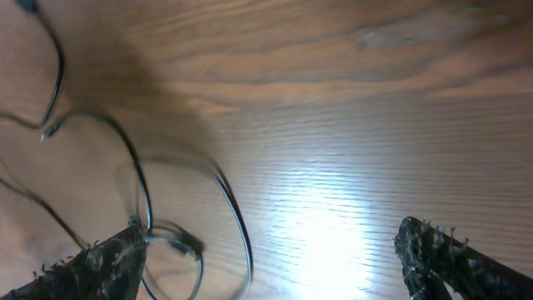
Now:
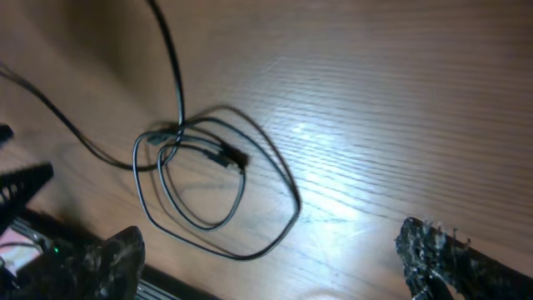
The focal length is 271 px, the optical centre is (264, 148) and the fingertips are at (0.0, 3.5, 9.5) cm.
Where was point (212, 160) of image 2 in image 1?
[177, 249]
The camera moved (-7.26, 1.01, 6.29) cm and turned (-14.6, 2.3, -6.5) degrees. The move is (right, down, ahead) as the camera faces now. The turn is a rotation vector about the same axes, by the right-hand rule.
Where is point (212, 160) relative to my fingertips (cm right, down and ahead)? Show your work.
Match in image 1: (177, 249)
Lens distortion: small
With the camera's turn undone = (177, 249) rotated by (14.6, -2.3, 6.5) degrees = (163, 166)
Disparity in x = 163 - 212 = -49 px
Pixels from centre = 163 - 264 = -101 px
Depth = (focal length * move right - pixels from centre * move ahead) / disparity = (271 * (-7.26) - (-101) * 6.29) / (-49) = (-1967.46 - (-635.29)) / (-49) = -1332.17 / (-49) = 27.2 cm
Right of the camera = (x - centre x) * depth / focal length = (212 - 264) * 27.2 / 271 = -5.2 cm
Down from the camera = (y - centre y) * depth / focal length = (160 - 148) * 27.2 / 271 = 1.2 cm
Offset = (right, down, depth) - fingertips = (-5.2, 1.2, 27.2) - (0.0, 3.5, 9.5) = (-5.2, -2.3, 17.7) cm
If I closed now, would that point be between the fingertips? no
